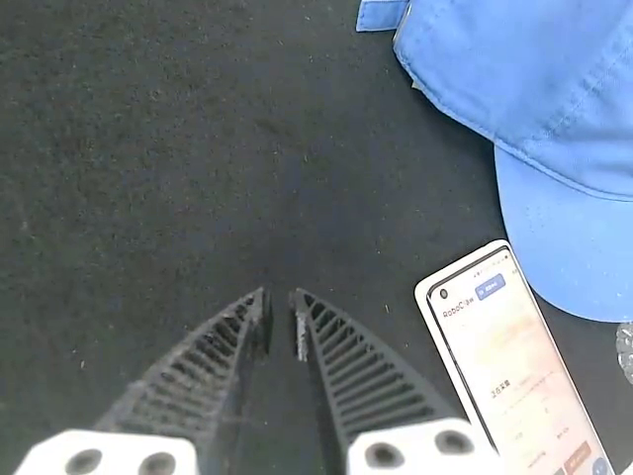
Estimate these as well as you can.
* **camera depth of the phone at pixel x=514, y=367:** 23.7 cm.
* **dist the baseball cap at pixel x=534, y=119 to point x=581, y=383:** 15.1 cm.
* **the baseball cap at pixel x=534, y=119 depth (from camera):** 23.1 cm.
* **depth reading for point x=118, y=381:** 16.7 cm.
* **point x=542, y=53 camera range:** 21.2 cm.
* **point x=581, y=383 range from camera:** 25.5 cm.
